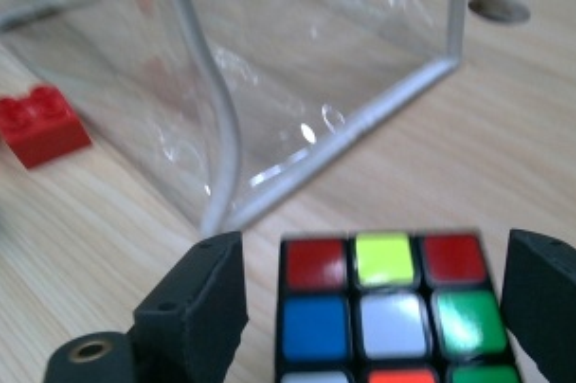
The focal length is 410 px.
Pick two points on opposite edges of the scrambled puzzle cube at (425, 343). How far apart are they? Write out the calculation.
Real size ≈ 5.0 cm
Edge pixels: (275, 343), (508, 343)
Size in the image = 508 - 275 = 233 px
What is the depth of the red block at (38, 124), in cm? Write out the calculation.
Real size ≈ 3.4 cm
Edge pixels: (27, 95), (52, 158)
Size in the image = sqrt((52 - 27)^2 + (158 - 95)^2) = 68 px
Depth = focal length * real size / size in the image = 410 * 3.4 / 68 = 20.5 cm
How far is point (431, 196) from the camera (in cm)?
20.0
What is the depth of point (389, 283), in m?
0.111
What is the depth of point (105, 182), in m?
0.195
